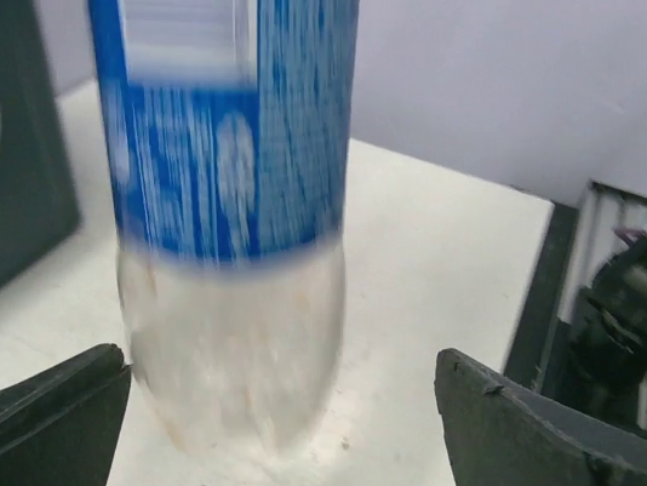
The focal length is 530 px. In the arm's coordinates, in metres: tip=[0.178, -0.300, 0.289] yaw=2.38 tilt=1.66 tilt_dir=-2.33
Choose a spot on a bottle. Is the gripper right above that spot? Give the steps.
Bottle: pixel (225, 72)
Spot straight below the gripper: (278, 356)
Offset right in the image ≈ -0.011 m
Offset up in the image ≈ -0.001 m
Image right, in the arm's axes = (cos(yaw), sin(yaw)) = (cos(2.38), sin(2.38)) = (-0.724, 0.690)
Image up, in the arm's axes = (-sin(yaw), cos(yaw)) = (-0.690, -0.724)
Move = offset right · image right + offset up · image up = -0.011 · (-0.724, 0.690) + (-0.001) · (-0.690, -0.724) = (0.009, -0.007) m
New position = tip + move = (0.178, -0.300) + (0.009, -0.007) = (0.187, -0.307) m
Length of the move = √(0.009² + (-0.007)²) = 0.011 m
Lined up (within 0.02 m)? 0.011 < 0.02, so yes
